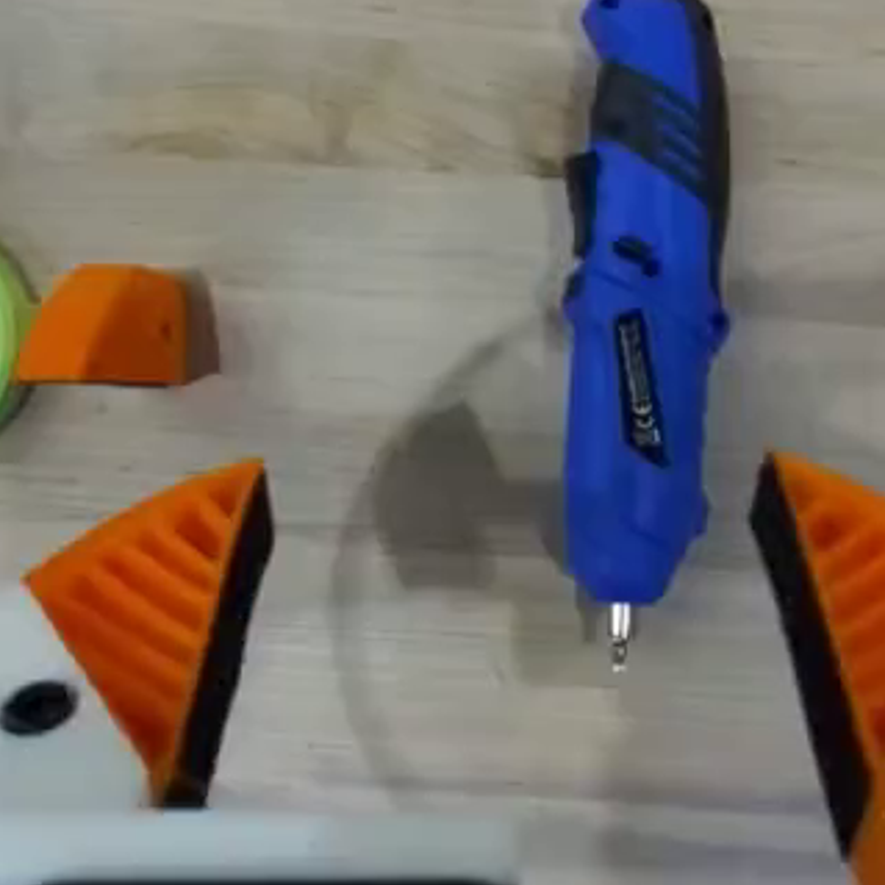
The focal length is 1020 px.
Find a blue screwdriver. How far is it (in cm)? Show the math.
Pixel: (647, 178)
Edge pixels: (572, 328), (728, 328)
Apparent span = 728 - 572 = 156 px
Actual span ~ 5.3 cm
Depth = focal length * actual span / apparent span = 1020 * 5.3 / 156 = 34.7 cm
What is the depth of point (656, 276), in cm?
32.6
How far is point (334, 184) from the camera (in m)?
0.37
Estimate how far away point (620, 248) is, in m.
0.33
